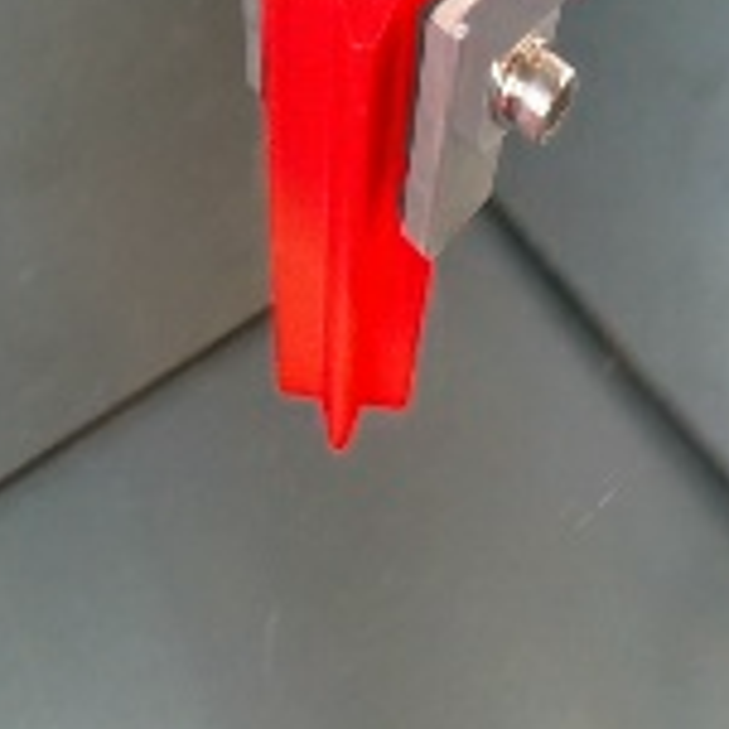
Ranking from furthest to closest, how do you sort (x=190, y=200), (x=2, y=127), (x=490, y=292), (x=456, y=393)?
(x=490, y=292) > (x=456, y=393) > (x=190, y=200) > (x=2, y=127)

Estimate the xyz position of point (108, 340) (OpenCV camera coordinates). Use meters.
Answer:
(-0.102, -0.007, 0.295)

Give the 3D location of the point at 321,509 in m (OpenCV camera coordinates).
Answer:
(-0.017, 0.042, 0.299)

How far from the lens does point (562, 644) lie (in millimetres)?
286

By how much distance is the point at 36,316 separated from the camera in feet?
0.916

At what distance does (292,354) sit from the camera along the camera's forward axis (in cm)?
17.4

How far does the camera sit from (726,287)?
0.318 meters

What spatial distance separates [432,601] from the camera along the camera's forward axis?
28.8 cm

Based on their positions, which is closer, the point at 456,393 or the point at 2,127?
the point at 2,127

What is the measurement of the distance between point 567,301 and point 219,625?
190 millimetres

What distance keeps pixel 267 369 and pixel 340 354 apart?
0.168m

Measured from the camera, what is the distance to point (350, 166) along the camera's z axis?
0.128 meters

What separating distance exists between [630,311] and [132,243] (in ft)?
0.700

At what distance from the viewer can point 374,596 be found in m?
0.286

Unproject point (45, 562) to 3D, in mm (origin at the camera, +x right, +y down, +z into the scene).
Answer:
(-118, 55, 277)

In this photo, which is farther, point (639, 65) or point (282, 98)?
point (639, 65)

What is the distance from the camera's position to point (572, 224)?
0.353 meters

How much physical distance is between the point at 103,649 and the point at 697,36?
30.2 cm

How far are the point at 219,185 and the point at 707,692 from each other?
233mm

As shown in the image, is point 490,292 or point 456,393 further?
point 490,292

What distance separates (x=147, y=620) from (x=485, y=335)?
16.9cm

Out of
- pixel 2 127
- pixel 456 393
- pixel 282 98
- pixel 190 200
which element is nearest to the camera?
pixel 282 98

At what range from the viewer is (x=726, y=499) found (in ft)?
1.051
